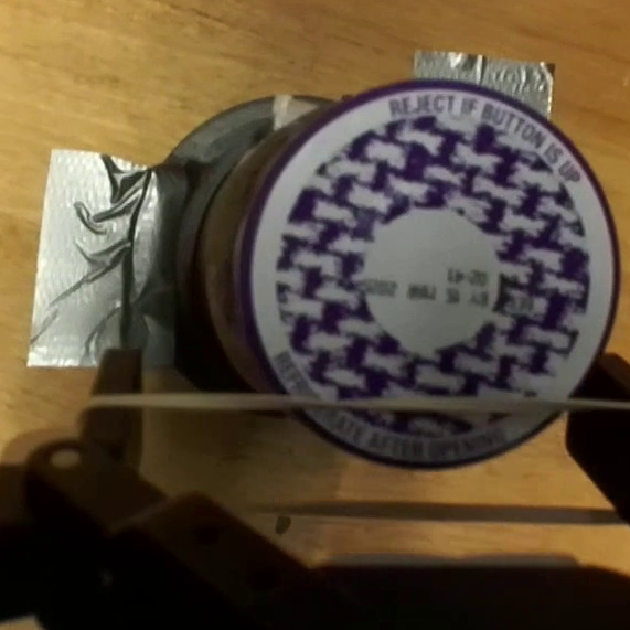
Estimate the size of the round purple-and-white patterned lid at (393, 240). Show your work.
Actual size ≈ 6.1 cm
Endpoints: (240, 241), (614, 239)
Size in the image = √((614 - 240)² + (241 - 239)²) = 374 px
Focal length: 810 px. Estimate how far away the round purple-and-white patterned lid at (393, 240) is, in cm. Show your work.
Depth = focal length × actual size / size in the image = 810 × 6.1 / 374 = 13.2 cm
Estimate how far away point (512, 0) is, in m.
0.264
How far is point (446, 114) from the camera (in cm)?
12.8
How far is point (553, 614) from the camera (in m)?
0.088
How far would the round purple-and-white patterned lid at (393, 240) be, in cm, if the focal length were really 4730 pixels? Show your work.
Depth = focal length × actual size / size in the image = 4730 × 6.1 / 374 = 77.1 cm
